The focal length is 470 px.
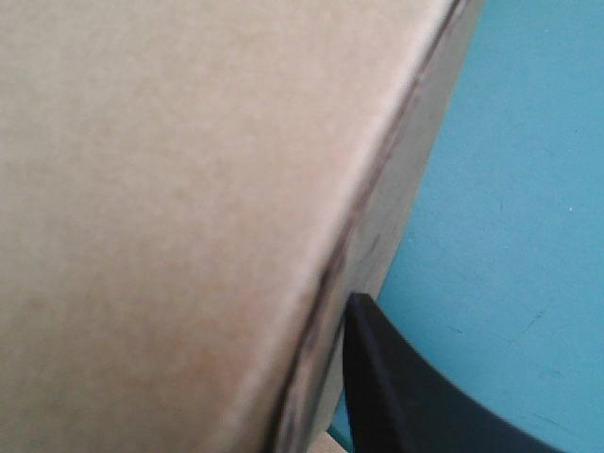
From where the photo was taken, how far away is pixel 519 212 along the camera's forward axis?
230 millimetres

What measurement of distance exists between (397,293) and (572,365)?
0.082 meters

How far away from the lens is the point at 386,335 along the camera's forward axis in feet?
0.316

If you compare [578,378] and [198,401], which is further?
[578,378]

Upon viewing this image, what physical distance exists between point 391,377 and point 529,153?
191 millimetres

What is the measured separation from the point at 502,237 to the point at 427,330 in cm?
5.9

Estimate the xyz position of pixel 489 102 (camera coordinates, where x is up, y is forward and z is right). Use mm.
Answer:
(53, 244, 98)

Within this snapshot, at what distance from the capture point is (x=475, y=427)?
2.60 inches

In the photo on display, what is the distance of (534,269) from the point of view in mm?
224

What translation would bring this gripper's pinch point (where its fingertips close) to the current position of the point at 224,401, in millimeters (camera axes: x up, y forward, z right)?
(10, -68, -10)

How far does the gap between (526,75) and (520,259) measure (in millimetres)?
96

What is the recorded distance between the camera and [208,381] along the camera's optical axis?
0.055 metres

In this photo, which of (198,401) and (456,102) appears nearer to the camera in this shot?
(198,401)

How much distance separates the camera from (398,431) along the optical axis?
65mm

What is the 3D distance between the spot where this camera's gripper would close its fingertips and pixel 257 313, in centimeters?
6.9

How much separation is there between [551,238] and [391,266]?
7.7cm

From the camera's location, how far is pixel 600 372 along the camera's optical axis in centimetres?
21.1

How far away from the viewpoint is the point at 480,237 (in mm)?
230

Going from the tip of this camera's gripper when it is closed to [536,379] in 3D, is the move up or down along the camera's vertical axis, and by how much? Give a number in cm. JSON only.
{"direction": "down", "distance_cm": 4.8}

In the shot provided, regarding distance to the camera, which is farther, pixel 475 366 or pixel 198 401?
pixel 475 366

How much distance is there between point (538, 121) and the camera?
23.8 cm

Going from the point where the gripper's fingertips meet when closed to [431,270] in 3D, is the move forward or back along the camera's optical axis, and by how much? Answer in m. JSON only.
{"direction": "forward", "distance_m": 0.109}

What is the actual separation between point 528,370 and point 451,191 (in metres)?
0.090

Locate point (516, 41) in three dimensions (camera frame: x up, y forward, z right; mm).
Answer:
(86, 248, 113)

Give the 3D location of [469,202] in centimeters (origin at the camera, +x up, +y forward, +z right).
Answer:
(0.1, 23.5, 8.4)
